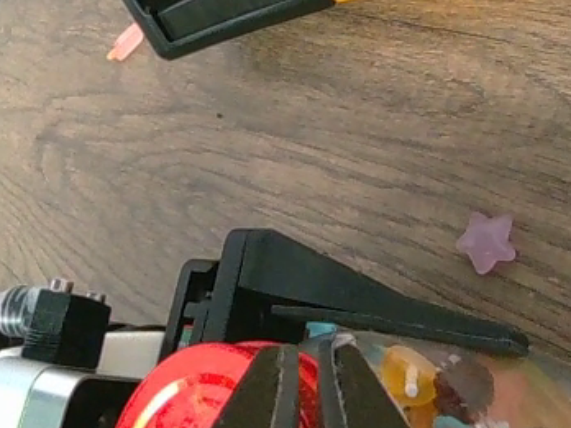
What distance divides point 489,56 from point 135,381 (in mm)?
171

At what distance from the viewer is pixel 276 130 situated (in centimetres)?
31.2

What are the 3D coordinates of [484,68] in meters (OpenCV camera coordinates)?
(0.076, -0.056, 0.239)

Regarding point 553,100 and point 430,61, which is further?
point 430,61

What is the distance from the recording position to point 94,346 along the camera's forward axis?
0.535 ft

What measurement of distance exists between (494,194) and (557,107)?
3.7 cm

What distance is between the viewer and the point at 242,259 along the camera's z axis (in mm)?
192

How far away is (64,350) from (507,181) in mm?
155

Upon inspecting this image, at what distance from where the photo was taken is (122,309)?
14.70 inches

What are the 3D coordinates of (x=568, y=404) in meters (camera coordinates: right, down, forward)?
(0.070, 0.047, 0.161)

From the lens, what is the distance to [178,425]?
11.8cm

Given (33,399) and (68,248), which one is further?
(68,248)

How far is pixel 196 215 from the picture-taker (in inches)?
13.52

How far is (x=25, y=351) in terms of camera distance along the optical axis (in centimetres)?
15.0

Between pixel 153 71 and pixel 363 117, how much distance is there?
0.587ft

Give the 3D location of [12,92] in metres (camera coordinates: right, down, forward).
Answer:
(-0.239, -0.107, 0.555)

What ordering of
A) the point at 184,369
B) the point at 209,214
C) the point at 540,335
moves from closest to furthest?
1. the point at 184,369
2. the point at 540,335
3. the point at 209,214

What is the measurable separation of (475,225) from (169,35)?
7.52 inches

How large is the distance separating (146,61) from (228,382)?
33.3 cm

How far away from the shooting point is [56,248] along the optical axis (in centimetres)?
44.0

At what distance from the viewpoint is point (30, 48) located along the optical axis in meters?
0.55

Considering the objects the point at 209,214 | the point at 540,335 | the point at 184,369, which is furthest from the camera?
the point at 209,214

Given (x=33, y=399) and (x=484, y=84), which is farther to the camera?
(x=484, y=84)
